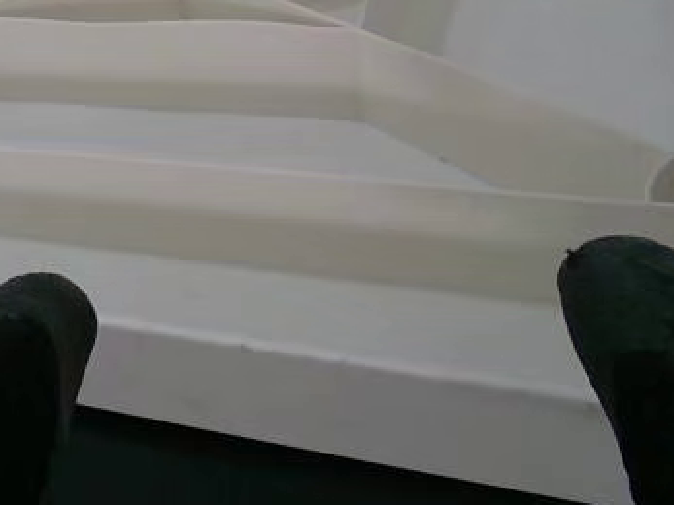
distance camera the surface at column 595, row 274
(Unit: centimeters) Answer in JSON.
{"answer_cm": 9.7}
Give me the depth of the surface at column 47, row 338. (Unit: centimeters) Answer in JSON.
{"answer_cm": 8.6}
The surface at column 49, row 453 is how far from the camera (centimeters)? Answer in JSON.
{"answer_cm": 8.3}
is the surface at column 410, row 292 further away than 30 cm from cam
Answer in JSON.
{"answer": false}
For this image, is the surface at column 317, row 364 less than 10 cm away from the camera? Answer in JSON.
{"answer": false}
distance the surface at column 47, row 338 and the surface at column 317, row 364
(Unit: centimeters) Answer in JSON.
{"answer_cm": 7.4}
